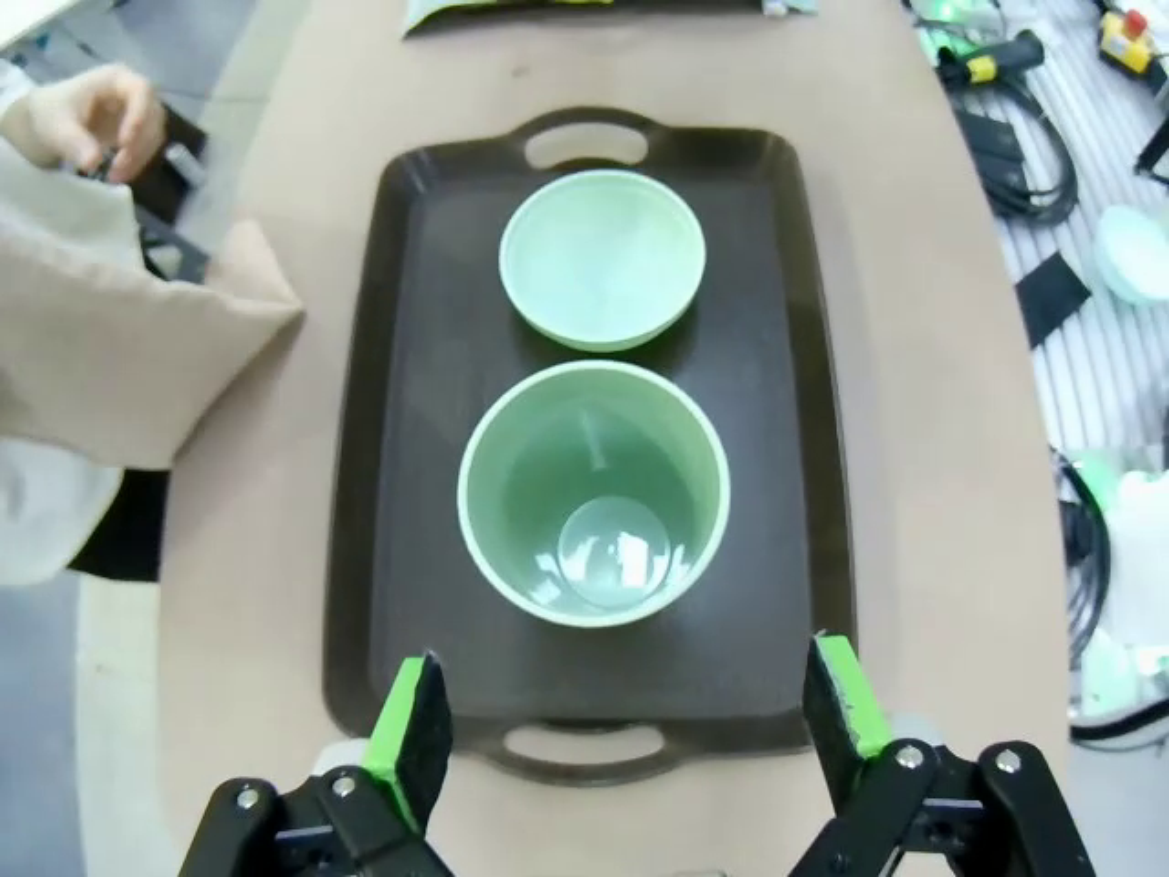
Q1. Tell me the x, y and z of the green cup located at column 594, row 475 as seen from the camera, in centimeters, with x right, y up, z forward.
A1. (0.4, -1.3, 32.8)

